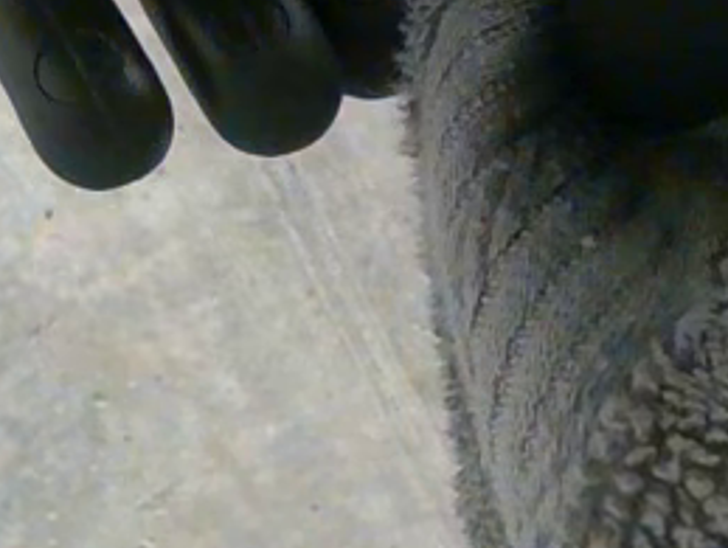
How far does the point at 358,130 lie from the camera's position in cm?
69.4

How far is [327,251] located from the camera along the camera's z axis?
27.13 inches

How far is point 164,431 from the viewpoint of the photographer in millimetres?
663

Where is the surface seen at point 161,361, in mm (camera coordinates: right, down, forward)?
(-118, 50, 661)

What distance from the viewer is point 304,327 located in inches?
27.01

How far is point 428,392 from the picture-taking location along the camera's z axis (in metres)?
0.711

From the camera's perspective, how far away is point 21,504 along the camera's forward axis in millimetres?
640

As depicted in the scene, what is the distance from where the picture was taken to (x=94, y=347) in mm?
649

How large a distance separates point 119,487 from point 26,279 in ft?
0.431

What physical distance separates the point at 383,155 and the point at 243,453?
201 millimetres

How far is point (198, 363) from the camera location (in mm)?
667

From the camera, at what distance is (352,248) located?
0.694 meters

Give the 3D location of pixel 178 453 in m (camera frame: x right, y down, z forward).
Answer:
(-0.108, 0.104, 0.665)

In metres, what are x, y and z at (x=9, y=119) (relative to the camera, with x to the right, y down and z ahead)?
(-0.203, -0.089, 0.632)
